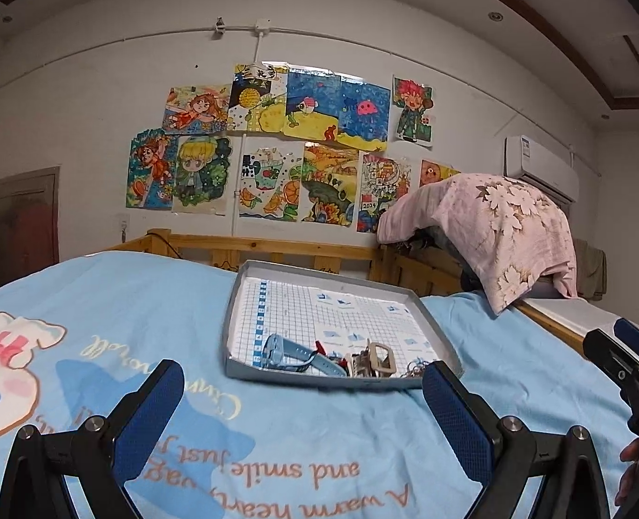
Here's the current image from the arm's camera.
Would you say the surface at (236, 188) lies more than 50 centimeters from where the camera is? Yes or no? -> yes
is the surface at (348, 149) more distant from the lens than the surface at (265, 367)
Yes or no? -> yes
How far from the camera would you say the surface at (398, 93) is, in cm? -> 124.1 centimeters
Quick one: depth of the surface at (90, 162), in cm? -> 101.1 centimeters
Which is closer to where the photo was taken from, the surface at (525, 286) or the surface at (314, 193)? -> the surface at (525, 286)
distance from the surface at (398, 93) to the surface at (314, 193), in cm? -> 69.5 centimeters
